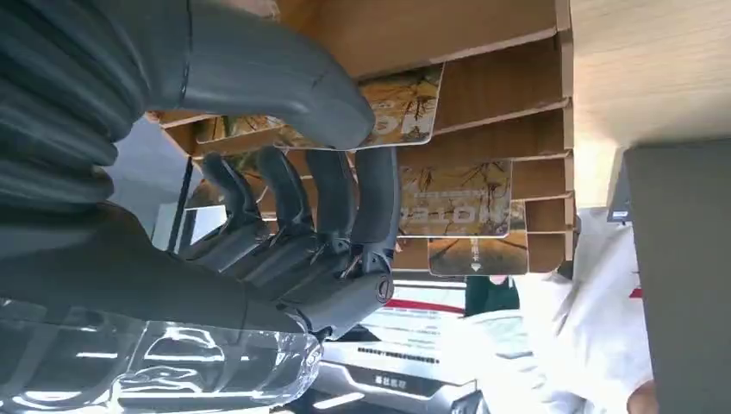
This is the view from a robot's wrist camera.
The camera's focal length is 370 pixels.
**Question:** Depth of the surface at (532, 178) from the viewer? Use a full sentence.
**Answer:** The distance from the camera to the surface at (532, 178) is 17.8 cm.

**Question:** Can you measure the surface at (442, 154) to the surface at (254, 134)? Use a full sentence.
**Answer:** The surface at (442, 154) and the surface at (254, 134) sit about 9.7 cm from each other.

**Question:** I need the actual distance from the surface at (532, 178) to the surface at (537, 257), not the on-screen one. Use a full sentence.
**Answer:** From the surface at (532, 178) to the surface at (537, 257) it is 5.6 cm.

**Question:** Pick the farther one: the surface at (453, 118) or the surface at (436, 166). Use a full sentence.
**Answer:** From the camera's viewpoint, the farther of the surface at (453, 118) and the surface at (436, 166) is the surface at (436, 166).

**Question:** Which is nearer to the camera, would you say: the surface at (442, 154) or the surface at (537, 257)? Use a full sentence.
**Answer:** Measured from the camera, the closer of the surface at (442, 154) and the surface at (537, 257) is the surface at (442, 154).

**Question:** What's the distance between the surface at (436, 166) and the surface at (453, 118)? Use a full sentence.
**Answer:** The distance of the surface at (436, 166) from the surface at (453, 118) is about 3.1 cm.

